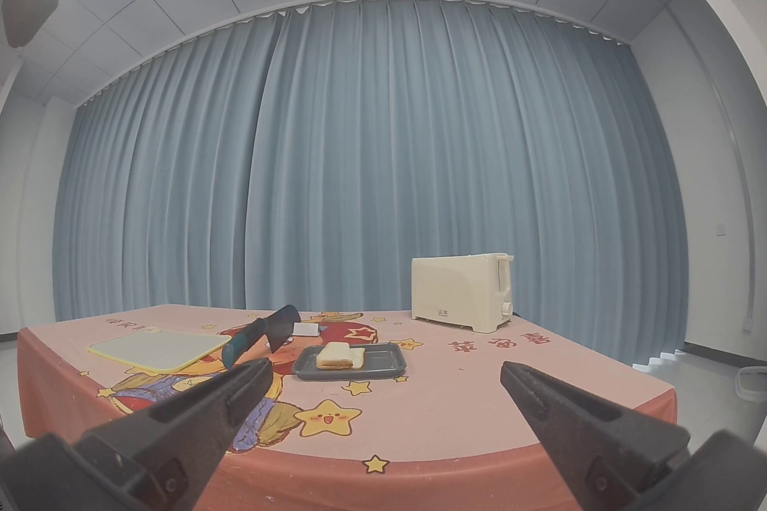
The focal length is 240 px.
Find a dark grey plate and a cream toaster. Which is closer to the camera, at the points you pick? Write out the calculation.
Dark grey plate: pixel (384, 361), depth ≈ 34.8 cm
Cream toaster: pixel (465, 290), depth ≈ 48.9 cm
Comparison: 34.8 < 48.9
Closer to the camera: dark grey plate
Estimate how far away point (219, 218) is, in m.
1.24
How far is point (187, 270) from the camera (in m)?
1.23
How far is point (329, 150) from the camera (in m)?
1.26
